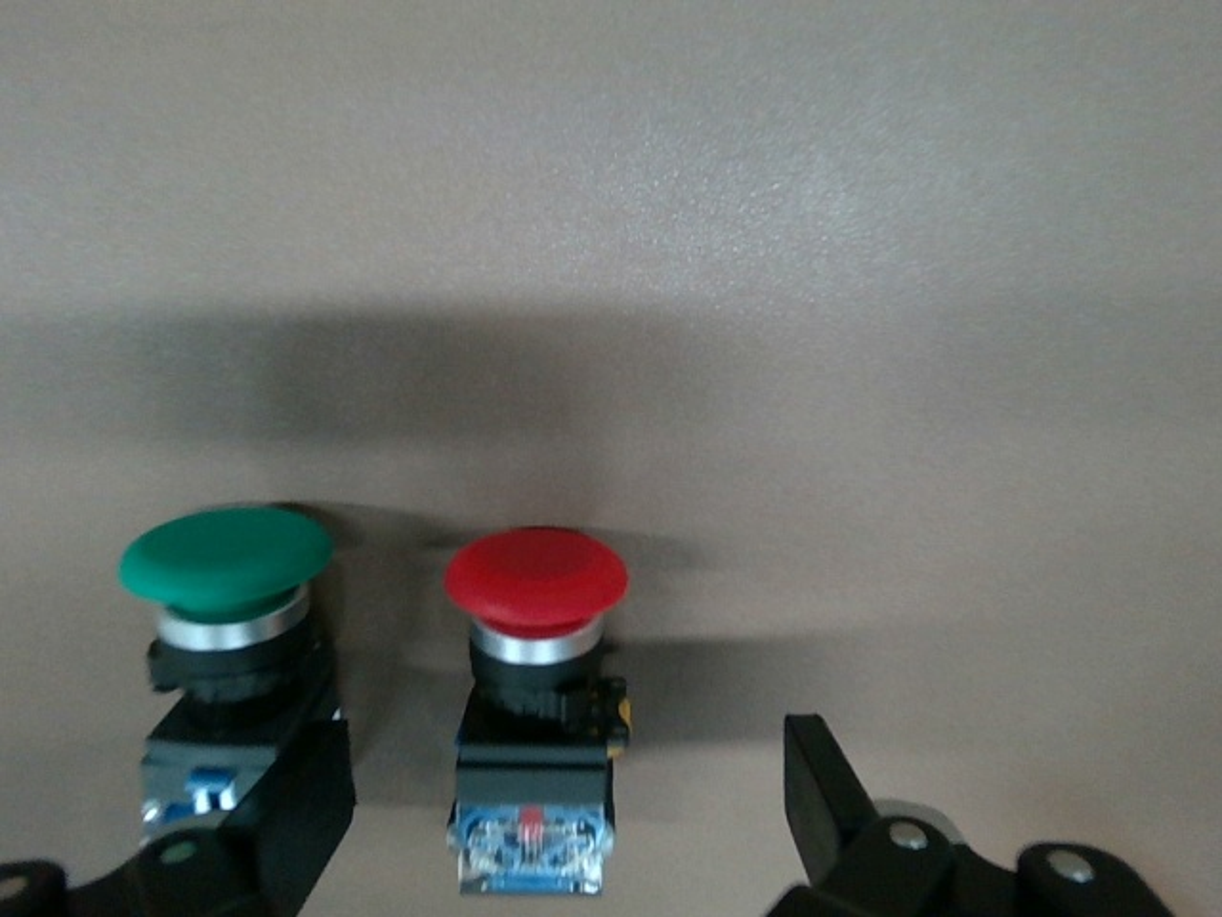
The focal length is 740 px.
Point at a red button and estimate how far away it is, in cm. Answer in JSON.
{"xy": [537, 583], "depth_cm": 15.7}
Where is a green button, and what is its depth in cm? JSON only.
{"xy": [218, 564], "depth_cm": 14.9}
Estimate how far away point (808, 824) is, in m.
0.129
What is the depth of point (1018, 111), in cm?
15.6
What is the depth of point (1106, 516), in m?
0.177
